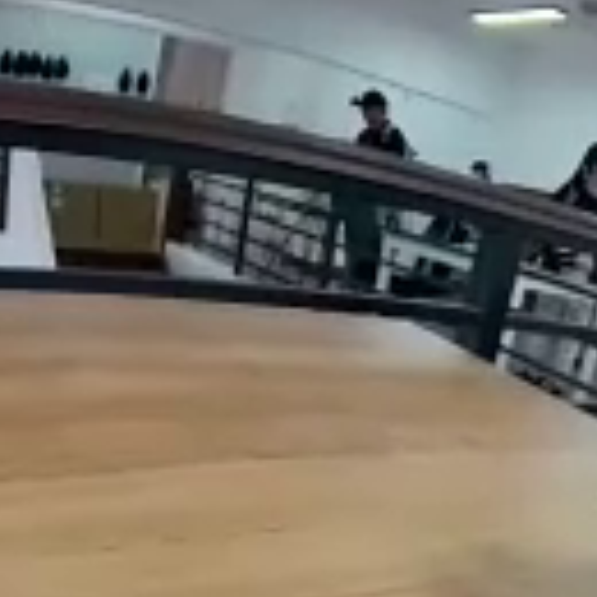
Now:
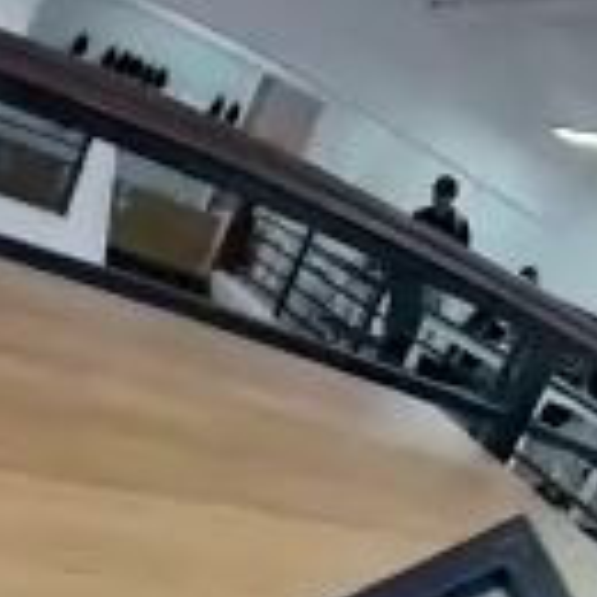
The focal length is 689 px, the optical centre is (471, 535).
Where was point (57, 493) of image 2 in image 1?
[69, 487]
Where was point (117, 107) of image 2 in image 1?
[28, 113]
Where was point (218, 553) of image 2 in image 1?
[230, 504]
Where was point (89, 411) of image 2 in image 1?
[78, 406]
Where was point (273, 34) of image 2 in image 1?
out of view
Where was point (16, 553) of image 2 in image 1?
[45, 548]
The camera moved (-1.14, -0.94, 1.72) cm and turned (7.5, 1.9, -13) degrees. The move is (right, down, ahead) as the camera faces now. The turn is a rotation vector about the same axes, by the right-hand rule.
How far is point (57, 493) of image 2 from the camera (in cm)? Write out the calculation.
Match in image 1: (69, 487)
Lens distortion: too large to triangulate
Depth by eye ≈ 31.5 cm
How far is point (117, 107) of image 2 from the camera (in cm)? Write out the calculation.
Match in image 1: (28, 113)
Lens distortion: too large to triangulate
Depth by eye ≈ 67.0 cm
